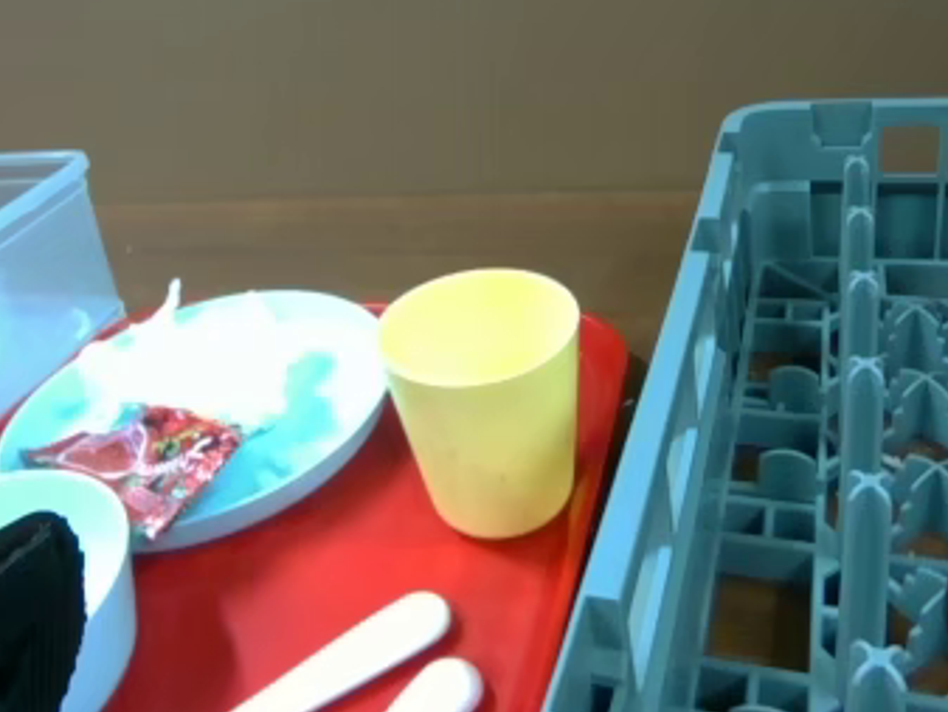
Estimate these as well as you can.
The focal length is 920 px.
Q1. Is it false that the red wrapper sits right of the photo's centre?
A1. Yes

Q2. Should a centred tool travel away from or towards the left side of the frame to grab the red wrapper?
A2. Towards

